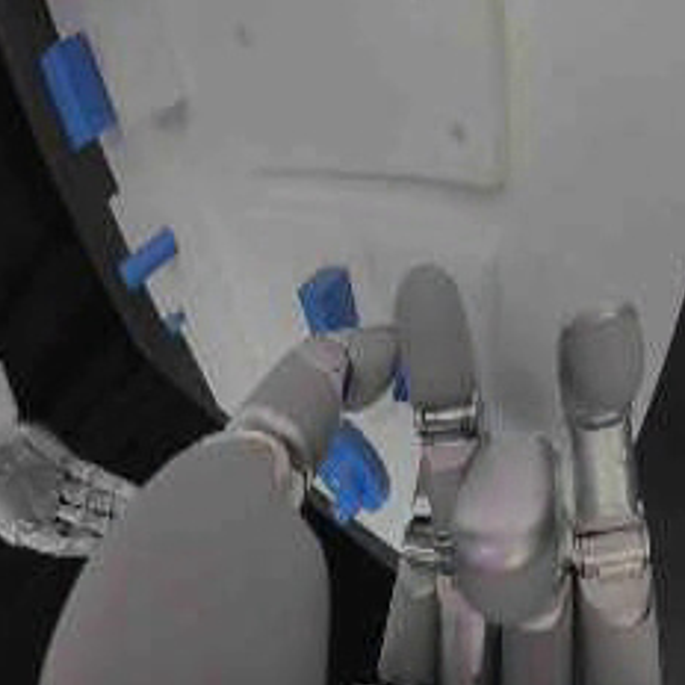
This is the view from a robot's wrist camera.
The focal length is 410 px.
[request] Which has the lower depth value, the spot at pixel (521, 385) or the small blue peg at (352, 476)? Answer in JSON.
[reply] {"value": "spot at pixel (521, 385)"}
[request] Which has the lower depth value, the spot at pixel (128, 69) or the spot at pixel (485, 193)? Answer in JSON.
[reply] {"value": "spot at pixel (485, 193)"}
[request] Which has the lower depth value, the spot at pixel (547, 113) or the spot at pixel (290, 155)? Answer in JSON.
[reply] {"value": "spot at pixel (547, 113)"}
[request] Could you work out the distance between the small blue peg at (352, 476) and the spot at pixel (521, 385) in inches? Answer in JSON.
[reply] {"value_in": 5.0}
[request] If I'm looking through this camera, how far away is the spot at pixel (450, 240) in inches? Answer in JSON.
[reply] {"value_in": 4.7}
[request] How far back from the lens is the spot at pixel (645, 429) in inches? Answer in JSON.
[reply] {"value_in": 4.2}
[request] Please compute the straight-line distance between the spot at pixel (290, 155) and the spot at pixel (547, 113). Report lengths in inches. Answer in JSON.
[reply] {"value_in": 3.5}
